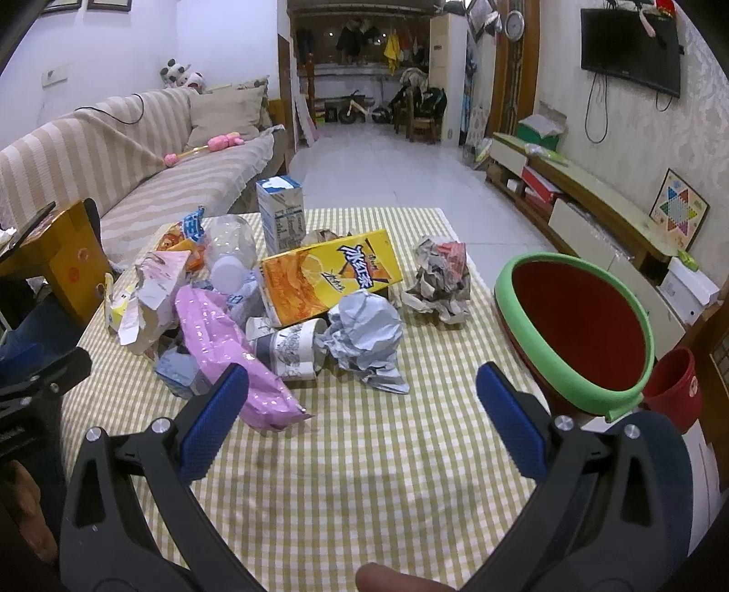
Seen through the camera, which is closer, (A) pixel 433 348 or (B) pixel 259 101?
(A) pixel 433 348

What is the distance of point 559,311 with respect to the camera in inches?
13.95

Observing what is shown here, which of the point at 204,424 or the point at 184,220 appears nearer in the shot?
the point at 204,424

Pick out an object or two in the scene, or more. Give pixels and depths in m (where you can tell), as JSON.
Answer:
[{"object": "orange juice carton", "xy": [328, 273], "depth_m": 0.229}, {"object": "pink bag", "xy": [219, 346], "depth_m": 0.156}, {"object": "clear plastic bottle", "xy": [228, 246]}, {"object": "newspaper wad", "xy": [442, 278], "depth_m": 0.249}, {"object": "small red bucket", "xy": [675, 387]}, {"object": "paper cup", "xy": [287, 346], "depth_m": 0.190}]

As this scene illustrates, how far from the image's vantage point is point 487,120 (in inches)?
86.91

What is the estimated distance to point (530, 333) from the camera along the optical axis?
213 mm

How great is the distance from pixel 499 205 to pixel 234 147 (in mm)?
1553

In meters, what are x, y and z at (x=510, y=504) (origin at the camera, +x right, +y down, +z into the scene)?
(0.104, 0.154, 0.131)

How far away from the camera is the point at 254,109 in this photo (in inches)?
51.99

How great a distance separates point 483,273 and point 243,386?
108.8cm

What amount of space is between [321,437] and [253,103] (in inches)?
68.81

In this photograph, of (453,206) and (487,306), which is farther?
(453,206)

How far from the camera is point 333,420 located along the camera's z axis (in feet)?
0.633

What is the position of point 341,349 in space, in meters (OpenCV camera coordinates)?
(-0.015, 0.043, 0.187)

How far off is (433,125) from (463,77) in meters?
0.687

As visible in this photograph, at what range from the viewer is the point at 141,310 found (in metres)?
0.161

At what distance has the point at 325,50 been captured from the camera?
310.2 cm

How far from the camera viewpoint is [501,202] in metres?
1.596
